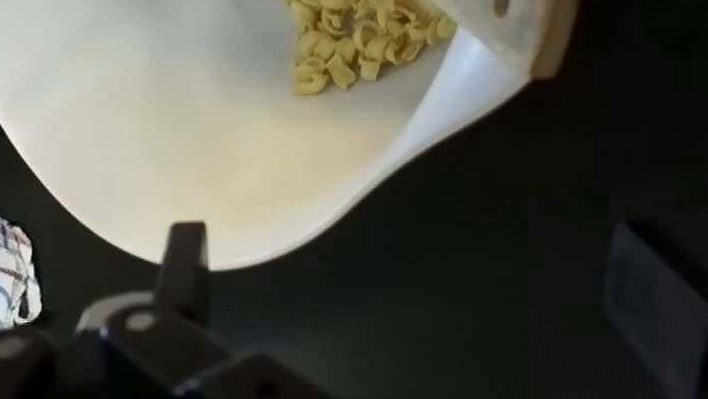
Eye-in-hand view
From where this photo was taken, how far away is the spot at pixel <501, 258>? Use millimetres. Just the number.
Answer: 374
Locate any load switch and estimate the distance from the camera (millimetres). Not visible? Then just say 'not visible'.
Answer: not visible
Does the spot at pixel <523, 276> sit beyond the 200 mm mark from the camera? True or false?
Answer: true
